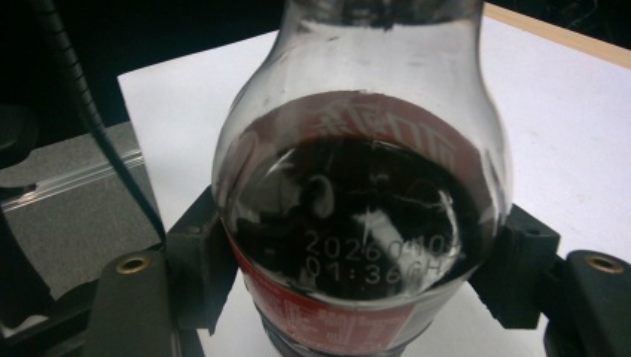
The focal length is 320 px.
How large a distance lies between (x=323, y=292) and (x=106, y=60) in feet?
3.233

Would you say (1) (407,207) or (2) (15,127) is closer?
(1) (407,207)

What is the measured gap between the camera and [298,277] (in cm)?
6.6

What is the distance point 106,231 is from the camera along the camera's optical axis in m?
0.961

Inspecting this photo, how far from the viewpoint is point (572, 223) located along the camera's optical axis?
0.225m

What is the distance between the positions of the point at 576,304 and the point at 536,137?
0.276 meters

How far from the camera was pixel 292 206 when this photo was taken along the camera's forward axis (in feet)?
0.216

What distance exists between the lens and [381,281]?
64 mm

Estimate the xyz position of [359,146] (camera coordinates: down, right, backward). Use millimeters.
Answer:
(-6, 9, -65)

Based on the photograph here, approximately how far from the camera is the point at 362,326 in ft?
0.228

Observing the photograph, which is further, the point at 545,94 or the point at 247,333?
the point at 545,94

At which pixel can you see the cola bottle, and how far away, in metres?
(360, 216), 0.064 metres

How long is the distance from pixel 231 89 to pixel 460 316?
30.1 centimetres

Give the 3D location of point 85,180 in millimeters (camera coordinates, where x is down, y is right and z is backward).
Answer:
(9, -791, -1107)

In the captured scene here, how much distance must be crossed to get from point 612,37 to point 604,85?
1.585m

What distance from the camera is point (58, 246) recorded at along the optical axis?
3.062 feet

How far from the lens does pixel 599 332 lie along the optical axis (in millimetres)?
54

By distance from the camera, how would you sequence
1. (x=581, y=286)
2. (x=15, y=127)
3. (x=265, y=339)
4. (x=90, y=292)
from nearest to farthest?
(x=581, y=286) → (x=265, y=339) → (x=15, y=127) → (x=90, y=292)
